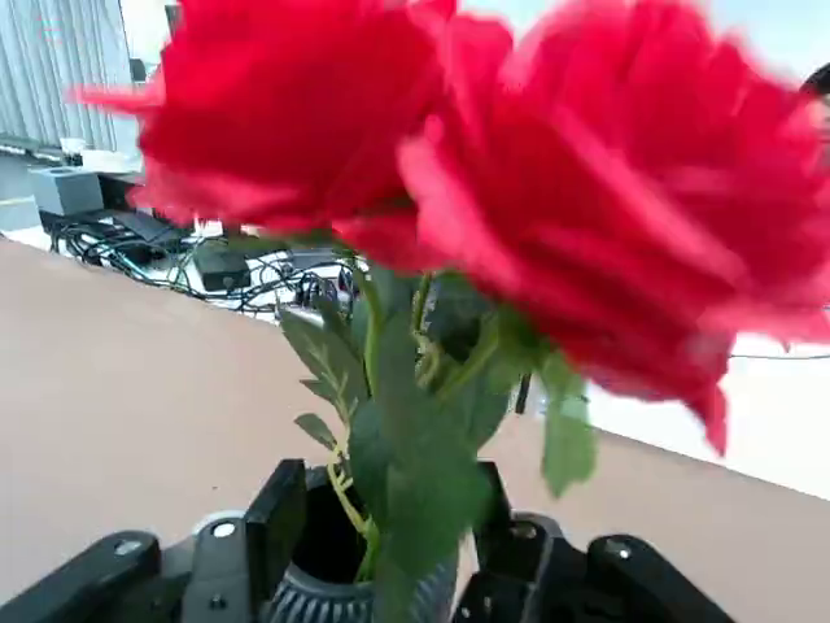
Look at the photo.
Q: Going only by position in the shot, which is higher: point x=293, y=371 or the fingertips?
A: point x=293, y=371
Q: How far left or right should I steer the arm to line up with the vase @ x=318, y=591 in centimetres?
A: left by 3.3
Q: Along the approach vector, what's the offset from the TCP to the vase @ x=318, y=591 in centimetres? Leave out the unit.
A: 4.1
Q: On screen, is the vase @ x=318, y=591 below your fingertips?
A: yes
